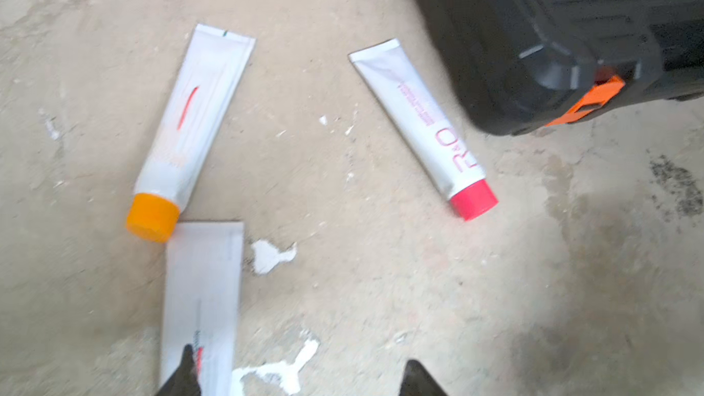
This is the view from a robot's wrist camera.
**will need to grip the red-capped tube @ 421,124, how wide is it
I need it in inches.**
1.4 in

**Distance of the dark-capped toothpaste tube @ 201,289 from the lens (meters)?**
0.208 m

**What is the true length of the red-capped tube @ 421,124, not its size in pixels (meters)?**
0.162 m

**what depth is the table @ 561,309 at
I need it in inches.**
10.1 in

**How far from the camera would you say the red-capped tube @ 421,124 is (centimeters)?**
26.7 cm

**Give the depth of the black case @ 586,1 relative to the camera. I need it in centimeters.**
26.4 cm

